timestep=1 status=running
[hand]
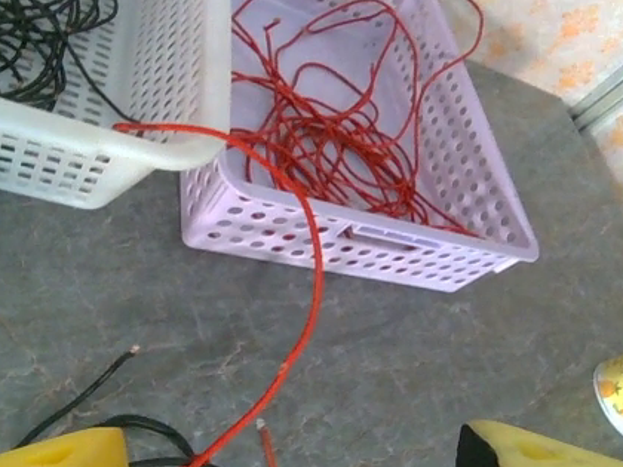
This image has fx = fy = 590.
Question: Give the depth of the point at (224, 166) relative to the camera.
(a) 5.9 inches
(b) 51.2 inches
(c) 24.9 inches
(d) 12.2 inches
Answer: d

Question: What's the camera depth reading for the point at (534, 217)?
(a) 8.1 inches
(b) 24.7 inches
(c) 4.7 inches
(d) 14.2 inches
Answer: b

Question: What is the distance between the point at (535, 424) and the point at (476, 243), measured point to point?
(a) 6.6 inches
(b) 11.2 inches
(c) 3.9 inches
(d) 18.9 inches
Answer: a

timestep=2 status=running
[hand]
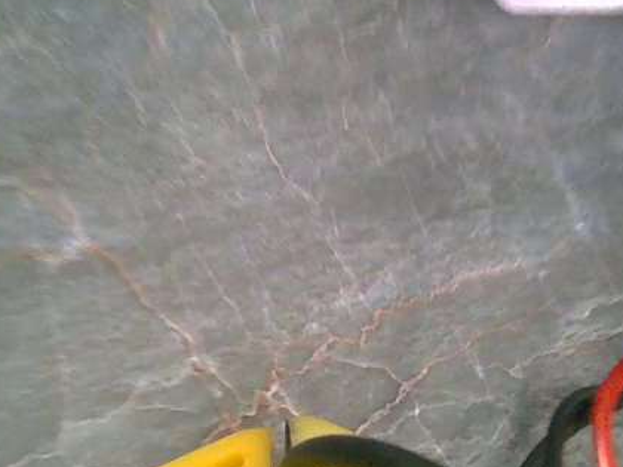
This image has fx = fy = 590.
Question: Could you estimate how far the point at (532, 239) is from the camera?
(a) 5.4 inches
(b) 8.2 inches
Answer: a

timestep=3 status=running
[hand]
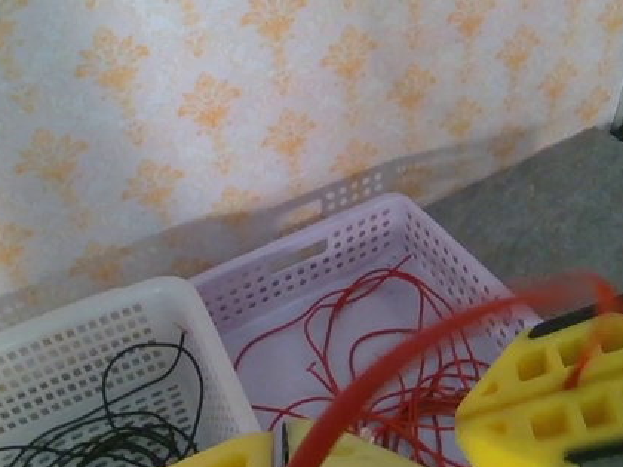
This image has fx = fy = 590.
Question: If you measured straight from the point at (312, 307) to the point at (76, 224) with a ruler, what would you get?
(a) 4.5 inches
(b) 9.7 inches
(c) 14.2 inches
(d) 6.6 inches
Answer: b

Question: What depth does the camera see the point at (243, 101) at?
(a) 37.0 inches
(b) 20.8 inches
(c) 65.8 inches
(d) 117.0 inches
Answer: b

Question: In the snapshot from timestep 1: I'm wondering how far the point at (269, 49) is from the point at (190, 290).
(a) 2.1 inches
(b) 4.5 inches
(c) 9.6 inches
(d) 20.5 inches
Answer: c

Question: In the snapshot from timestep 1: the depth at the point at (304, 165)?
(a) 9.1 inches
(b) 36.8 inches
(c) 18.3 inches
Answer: c

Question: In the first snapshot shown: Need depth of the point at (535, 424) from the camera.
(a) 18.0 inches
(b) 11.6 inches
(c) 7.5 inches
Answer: a

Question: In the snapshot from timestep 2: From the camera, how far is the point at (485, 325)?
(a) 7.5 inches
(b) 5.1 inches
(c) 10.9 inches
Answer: b

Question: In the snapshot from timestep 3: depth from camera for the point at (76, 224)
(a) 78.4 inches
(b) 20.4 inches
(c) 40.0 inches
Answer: b

